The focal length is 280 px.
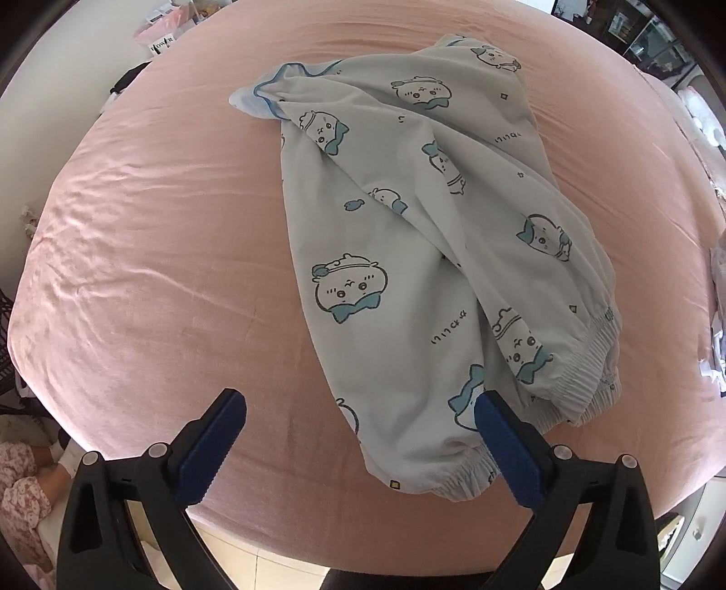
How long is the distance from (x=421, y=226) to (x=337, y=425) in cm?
10.5

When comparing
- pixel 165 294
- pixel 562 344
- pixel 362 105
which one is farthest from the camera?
pixel 165 294

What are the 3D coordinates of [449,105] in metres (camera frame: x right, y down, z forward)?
(0.052, -0.118, 0.121)

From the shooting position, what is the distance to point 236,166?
6.85 inches

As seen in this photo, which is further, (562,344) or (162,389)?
(162,389)

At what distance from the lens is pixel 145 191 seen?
18.3 centimetres

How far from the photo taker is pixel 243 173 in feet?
0.56

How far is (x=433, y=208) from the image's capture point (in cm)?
11.8

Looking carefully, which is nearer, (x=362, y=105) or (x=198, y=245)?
(x=362, y=105)

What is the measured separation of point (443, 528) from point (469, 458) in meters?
0.06

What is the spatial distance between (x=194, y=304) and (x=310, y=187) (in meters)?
0.10

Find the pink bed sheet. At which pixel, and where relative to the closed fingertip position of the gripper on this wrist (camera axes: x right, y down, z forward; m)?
[159,226], offset (-0.155, -0.102, 0.041)

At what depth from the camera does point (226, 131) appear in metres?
0.18

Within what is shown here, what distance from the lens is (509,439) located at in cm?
7.1

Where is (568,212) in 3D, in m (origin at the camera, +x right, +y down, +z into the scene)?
(0.110, -0.052, 0.109)

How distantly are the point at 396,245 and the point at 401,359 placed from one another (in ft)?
0.17

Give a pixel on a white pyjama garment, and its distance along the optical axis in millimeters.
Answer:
[408,253], 124 millimeters

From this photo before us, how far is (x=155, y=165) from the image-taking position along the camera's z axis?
188mm

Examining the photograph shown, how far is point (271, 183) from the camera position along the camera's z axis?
0.542 feet
